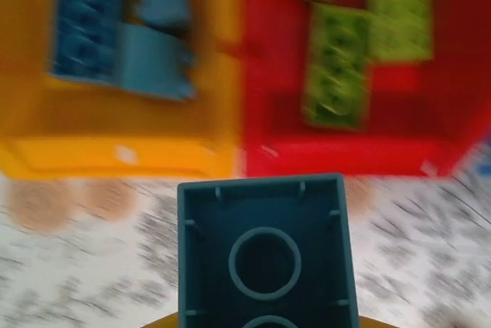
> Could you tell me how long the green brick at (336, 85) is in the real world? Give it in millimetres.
64 millimetres, roughly.
